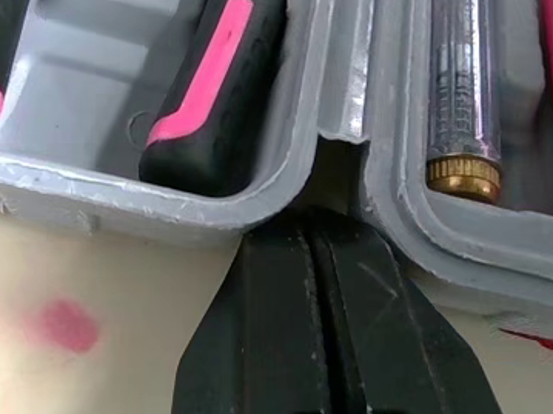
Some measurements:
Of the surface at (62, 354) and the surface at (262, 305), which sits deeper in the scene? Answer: the surface at (62, 354)
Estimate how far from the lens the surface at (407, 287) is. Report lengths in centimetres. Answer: 7 centimetres
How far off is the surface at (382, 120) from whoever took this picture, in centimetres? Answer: 8 centimetres
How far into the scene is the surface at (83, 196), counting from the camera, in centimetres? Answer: 7 centimetres
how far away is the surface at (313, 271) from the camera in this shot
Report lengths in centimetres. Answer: 8 centimetres
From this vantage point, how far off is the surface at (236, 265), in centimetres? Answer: 8 centimetres
